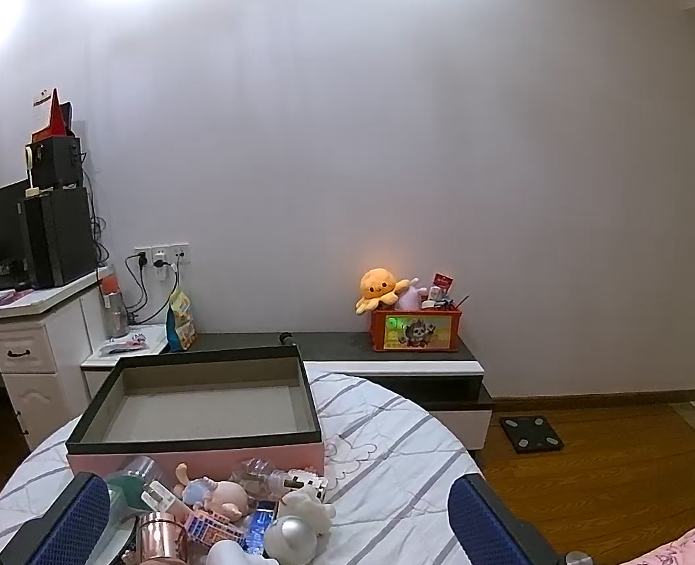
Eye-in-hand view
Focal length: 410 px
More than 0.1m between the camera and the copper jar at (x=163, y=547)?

yes

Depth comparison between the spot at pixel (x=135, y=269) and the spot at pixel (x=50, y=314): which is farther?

The spot at pixel (x=135, y=269) is more distant.

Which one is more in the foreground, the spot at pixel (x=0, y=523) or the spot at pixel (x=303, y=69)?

Should be the spot at pixel (x=0, y=523).

